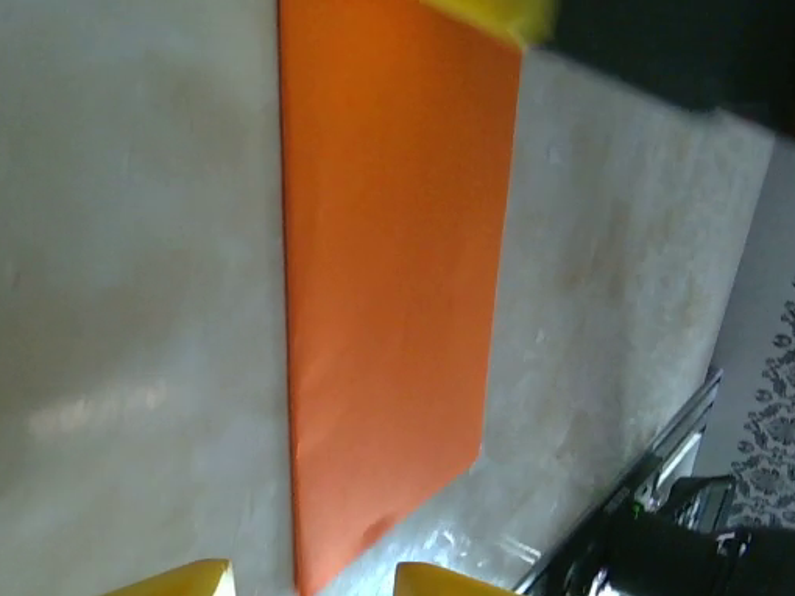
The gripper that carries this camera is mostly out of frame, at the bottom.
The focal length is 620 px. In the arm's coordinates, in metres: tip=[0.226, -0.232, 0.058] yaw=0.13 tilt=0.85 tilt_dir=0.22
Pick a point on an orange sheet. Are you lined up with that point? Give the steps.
Orange sheet: at (398, 95)
Where the gripper would land if lowered vertically: (143, 481)
Gap right in the image ≈ 0.077 m
Gap up in the image ≈ 0.072 m
Image right, in the arm's axes = (cos(yaw), sin(yaw)) = (cos(0.13), sin(0.13)) = (0.992, 0.130)
Image up, in the arm's axes = (-sin(yaw), cos(yaw)) = (-0.130, 0.992)
Move = gap right * image right + gap up * image up = 0.077 * (0.992, 0.130) + 0.072 * (-0.130, 0.992) = (0.067, 0.081) m
New position = tip + move = (0.226, -0.232) + (0.067, 0.081) = (0.293, -0.151) m
Distance to move = sqrt(0.067^2 + 0.081^2) = 0.105 m
Lined up (within 0.02 m)? 0.105 >= 0.02, so no
